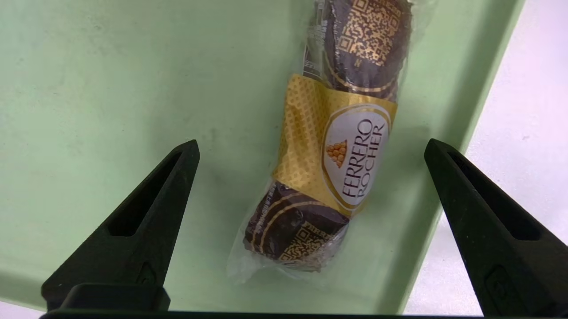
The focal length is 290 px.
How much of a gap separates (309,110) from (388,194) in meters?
0.06

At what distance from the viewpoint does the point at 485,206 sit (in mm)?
79

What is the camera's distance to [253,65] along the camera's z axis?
0.13m

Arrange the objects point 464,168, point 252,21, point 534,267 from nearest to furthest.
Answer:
point 534,267 < point 464,168 < point 252,21

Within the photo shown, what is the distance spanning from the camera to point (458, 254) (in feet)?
0.48

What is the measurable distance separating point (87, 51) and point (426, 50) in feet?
0.51

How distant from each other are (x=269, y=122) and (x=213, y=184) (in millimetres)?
43

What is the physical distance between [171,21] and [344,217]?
11.3 cm

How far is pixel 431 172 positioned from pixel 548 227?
0.08 meters

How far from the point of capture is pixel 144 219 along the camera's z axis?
0.250 feet

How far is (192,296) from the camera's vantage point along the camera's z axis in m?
0.16

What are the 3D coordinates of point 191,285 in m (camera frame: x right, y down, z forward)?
(-0.053, 0.069, 0.159)

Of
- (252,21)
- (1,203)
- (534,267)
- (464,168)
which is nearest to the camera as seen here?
(534,267)

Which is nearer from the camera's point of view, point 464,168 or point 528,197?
point 464,168

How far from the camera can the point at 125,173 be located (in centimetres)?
14.7

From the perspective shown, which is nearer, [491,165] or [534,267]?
[534,267]

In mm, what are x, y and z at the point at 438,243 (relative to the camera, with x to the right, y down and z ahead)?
(78, 42, 147)

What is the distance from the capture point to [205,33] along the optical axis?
0.13 metres

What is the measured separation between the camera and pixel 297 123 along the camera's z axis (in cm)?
11.0

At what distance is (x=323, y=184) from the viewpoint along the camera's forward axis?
0.11 meters

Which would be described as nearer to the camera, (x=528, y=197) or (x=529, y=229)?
(x=529, y=229)

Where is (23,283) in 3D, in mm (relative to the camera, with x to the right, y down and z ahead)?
(-152, 71, 165)

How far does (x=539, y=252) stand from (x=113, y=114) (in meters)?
0.17
